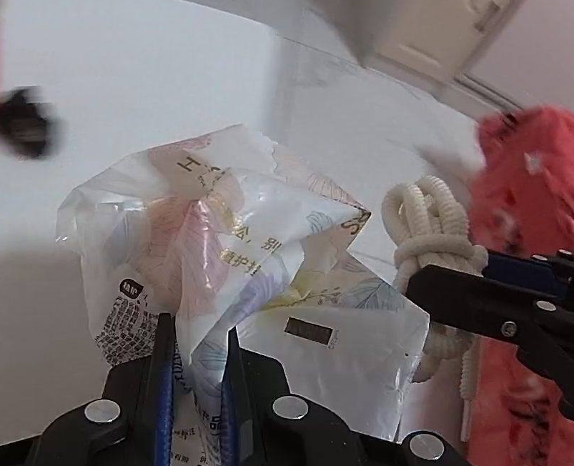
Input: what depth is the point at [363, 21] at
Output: Around 160.7 cm.
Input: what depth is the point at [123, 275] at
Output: Around 10.4 cm.
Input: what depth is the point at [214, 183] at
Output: Around 10.9 cm.
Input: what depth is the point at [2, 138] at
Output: Around 20.4 cm.
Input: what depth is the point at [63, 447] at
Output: Around 6.0 cm.
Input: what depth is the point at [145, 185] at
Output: Around 11.2 cm.
